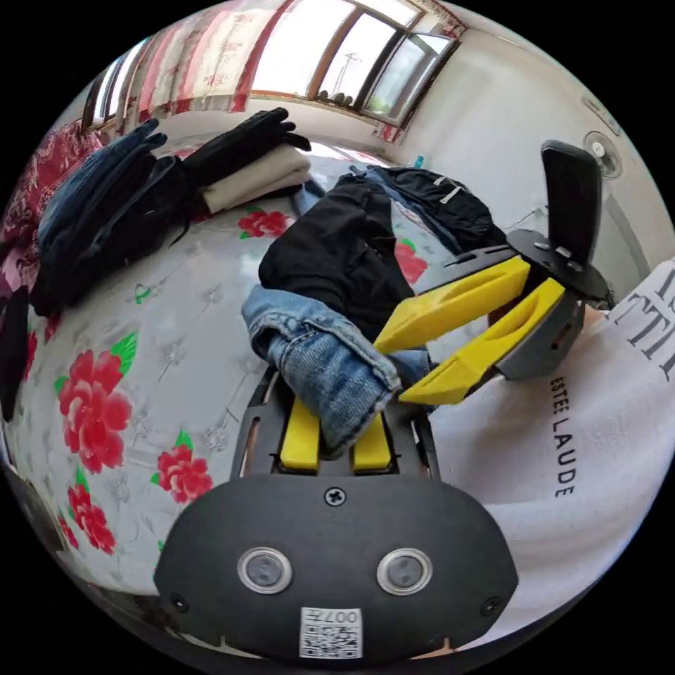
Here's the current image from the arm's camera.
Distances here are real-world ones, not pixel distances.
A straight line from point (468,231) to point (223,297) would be 788 millimeters long.
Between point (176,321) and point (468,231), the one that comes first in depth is point (176,321).
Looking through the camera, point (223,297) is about 277 millimeters away.
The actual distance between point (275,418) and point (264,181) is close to 505 millimeters.
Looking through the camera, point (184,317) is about 240 millimeters away.
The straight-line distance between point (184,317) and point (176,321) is 14 millimeters.
